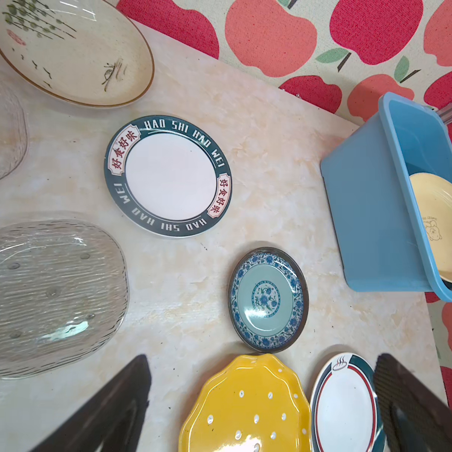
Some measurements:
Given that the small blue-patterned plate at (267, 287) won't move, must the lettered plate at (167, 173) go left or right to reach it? Right
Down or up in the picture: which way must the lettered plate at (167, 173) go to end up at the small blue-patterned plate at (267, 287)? Down
